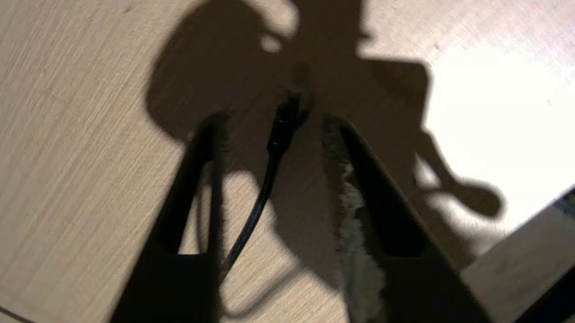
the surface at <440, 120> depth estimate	23 centimeters.
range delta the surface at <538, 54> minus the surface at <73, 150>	-9 centimeters.
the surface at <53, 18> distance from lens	28 centimeters.
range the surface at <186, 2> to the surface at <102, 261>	20 centimeters.
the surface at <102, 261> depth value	31 centimeters.
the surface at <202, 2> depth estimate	25 centimeters.
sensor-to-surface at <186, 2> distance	25 centimeters.
